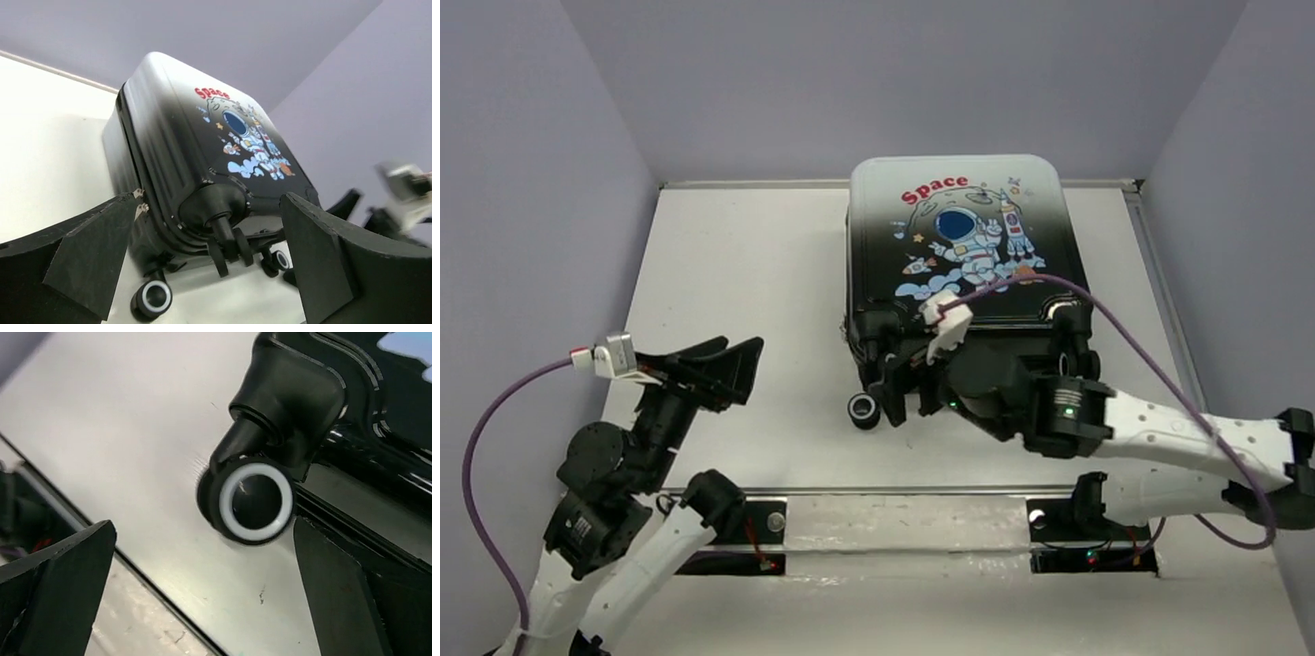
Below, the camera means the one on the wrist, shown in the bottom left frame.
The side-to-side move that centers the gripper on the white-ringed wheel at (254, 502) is 2.8 centimeters to the right.
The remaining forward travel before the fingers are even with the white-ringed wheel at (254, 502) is 2.7 centimeters.
